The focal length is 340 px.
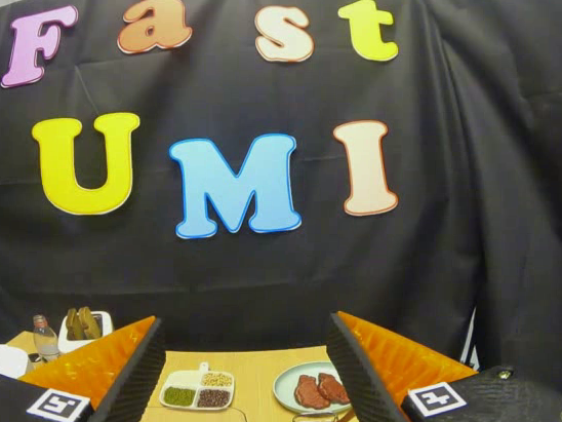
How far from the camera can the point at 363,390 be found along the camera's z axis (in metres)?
0.095

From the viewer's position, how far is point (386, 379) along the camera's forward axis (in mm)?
89

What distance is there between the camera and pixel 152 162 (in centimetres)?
83.5

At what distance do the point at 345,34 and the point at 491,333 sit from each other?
1175 mm

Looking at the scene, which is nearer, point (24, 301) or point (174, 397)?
point (174, 397)

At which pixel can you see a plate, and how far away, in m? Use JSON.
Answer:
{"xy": [286, 388], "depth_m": 0.618}

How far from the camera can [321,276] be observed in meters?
0.920

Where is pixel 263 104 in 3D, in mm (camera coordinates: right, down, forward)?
(-47, -343, 898)

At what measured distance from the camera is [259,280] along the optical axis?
0.897 m

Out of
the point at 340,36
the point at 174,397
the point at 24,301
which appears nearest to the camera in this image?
the point at 174,397

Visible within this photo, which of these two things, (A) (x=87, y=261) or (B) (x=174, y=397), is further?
(A) (x=87, y=261)

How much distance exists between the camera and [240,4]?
899 mm

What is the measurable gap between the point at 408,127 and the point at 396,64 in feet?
0.884

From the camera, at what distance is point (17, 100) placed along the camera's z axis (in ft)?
2.351

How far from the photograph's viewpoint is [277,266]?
35.61 inches

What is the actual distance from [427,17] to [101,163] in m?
1.328

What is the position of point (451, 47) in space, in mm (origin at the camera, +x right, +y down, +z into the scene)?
(657, -652, 965)

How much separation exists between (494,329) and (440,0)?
4.332 ft
